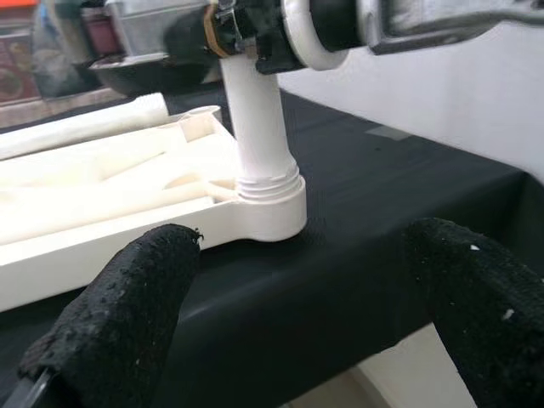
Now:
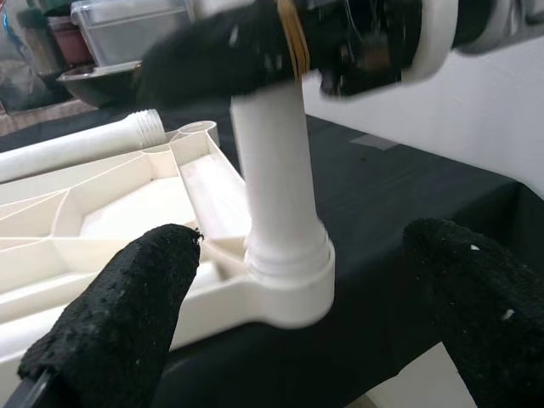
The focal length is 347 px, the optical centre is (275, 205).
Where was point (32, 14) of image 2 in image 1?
[69, 5]
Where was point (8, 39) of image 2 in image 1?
[45, 29]
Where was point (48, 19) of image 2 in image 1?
[83, 10]
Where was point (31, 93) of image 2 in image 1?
[64, 81]
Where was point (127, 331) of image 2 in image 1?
on the gripper
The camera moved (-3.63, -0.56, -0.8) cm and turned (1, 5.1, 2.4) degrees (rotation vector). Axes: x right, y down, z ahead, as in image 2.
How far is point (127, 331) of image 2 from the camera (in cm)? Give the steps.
Match in image 1: it moves with the camera, so can't triangulate
Depth by eye ≈ 6.3 cm
